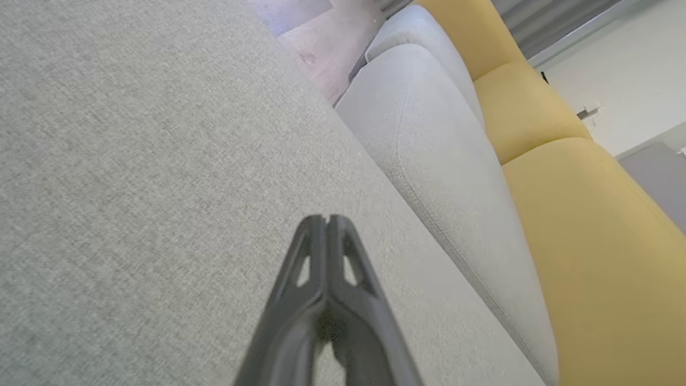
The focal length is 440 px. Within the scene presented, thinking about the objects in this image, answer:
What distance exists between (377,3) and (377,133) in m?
2.976

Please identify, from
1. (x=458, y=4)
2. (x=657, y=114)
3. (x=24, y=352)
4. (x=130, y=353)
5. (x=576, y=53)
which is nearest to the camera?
(x=24, y=352)

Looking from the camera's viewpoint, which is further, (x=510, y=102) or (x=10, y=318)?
(x=510, y=102)

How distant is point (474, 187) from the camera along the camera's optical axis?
2.778ft

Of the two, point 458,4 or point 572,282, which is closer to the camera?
point 572,282

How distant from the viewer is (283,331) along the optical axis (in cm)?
7.5

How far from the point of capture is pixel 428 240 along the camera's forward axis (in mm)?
442

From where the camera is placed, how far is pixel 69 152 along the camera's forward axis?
5.97 inches

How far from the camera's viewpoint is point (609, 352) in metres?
0.852

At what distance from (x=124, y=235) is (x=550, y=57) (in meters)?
3.535

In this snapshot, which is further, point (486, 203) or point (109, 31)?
point (486, 203)

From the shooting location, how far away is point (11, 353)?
11.1cm

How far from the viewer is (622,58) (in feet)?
8.058

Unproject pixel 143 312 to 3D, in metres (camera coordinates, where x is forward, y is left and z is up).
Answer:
(0.146, 0.068, -0.041)

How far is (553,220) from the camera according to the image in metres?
1.273

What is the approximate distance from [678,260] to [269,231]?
1053 millimetres

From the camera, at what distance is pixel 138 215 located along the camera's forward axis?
0.162m

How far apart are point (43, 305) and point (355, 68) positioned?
193.8 cm

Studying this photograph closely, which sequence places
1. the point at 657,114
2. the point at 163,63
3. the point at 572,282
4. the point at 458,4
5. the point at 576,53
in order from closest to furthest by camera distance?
the point at 163,63, the point at 572,282, the point at 657,114, the point at 458,4, the point at 576,53

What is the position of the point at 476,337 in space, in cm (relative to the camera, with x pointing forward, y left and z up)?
(38.2, -11.4, -12.4)

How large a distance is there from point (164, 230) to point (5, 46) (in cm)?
8.7

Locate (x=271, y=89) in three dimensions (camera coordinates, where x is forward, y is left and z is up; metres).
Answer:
(0.308, 0.050, 0.073)

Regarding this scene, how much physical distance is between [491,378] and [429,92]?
0.813 meters
